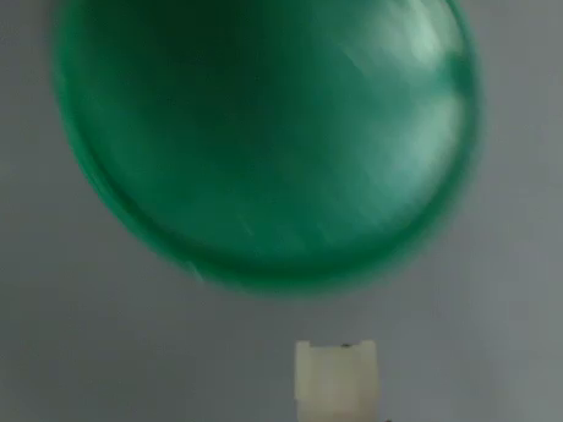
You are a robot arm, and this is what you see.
Relative to the camera, the spot at (524, 374) sits at a depth of 19.4 centimeters.
Straight-line distance, the spot at (518, 360) to the spot at (439, 363): 2.0 centimeters.
The estimated distance from the spot at (154, 406) to the spot at (345, 313) is 6.3 centimeters.
